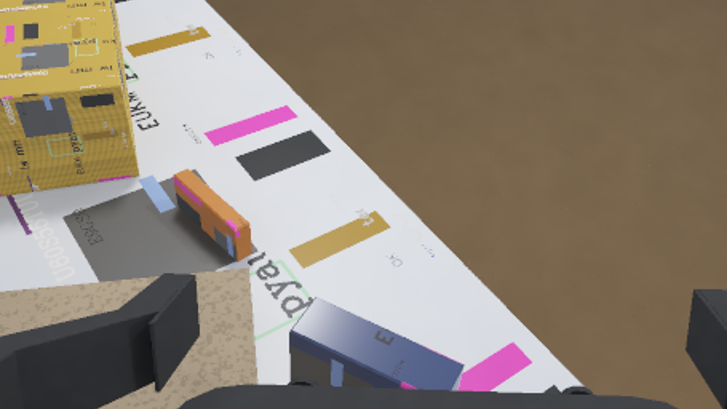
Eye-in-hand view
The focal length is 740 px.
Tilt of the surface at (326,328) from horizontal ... 0°
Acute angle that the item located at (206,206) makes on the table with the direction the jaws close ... 41°
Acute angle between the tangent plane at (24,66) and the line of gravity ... 90°
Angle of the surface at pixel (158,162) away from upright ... 90°
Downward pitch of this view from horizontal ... 45°
